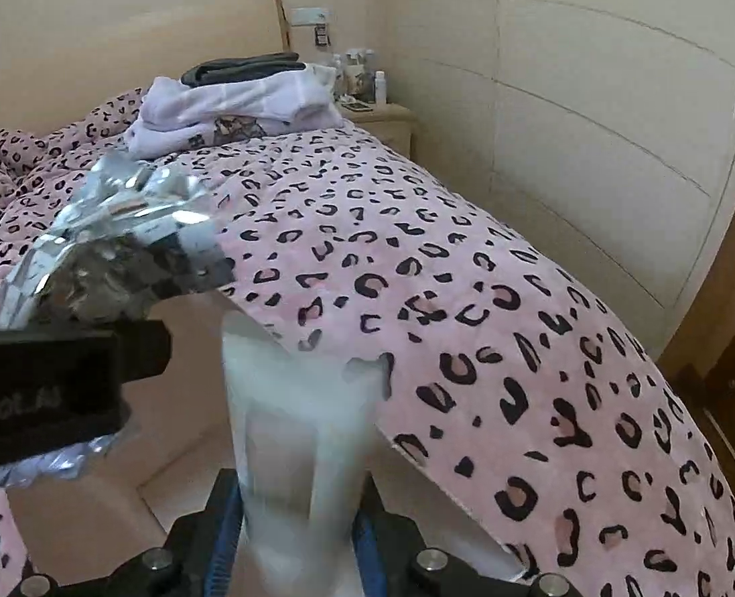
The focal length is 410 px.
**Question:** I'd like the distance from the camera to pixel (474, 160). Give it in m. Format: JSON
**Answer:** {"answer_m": 1.375}

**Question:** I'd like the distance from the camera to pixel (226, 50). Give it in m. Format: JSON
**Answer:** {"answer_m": 1.444}

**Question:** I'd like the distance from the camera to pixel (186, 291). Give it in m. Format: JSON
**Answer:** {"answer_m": 0.104}

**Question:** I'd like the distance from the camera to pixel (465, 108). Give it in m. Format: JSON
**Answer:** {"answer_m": 1.325}

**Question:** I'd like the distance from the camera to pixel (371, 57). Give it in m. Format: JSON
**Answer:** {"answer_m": 1.689}

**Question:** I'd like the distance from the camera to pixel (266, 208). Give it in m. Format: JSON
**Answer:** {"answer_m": 0.596}

